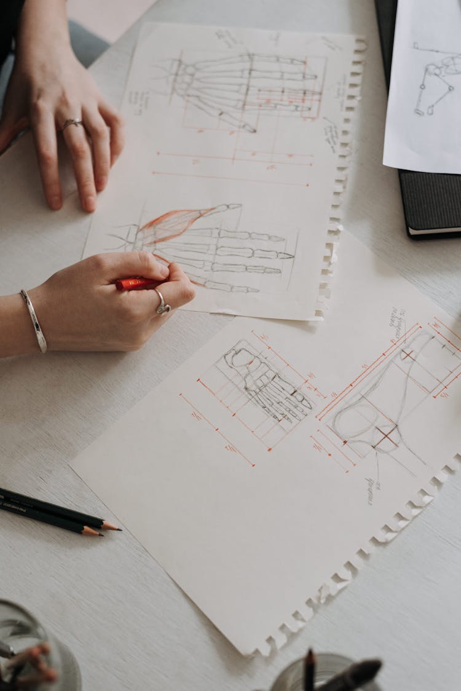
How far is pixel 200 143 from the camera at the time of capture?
83cm

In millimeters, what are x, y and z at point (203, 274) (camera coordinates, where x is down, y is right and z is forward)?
(-89, -33, 750)

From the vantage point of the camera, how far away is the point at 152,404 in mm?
690

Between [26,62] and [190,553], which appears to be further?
[26,62]

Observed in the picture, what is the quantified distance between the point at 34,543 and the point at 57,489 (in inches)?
2.3

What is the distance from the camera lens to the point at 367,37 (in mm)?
875

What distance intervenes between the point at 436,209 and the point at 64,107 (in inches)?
20.8

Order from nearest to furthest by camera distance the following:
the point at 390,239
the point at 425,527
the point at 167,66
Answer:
the point at 425,527 → the point at 390,239 → the point at 167,66

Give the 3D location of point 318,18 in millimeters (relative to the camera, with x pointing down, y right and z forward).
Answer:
(-489, 131, 898)

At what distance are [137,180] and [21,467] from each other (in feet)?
1.34

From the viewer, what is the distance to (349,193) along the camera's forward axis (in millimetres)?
782

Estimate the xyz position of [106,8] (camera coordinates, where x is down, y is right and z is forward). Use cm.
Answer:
(-114, -42, 203)

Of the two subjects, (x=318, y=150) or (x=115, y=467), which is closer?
(x=115, y=467)

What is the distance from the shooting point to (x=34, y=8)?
2.98 ft

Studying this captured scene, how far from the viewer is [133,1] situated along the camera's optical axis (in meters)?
2.03

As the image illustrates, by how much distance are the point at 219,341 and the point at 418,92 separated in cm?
44

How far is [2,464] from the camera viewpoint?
2.21 feet

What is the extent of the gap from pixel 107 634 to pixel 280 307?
1.31 feet

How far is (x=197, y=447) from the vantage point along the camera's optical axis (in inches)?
26.0

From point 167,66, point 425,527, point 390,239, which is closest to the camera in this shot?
point 425,527

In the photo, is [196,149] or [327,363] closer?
[327,363]

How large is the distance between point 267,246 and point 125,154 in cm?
26

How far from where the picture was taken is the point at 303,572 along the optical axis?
60 centimetres
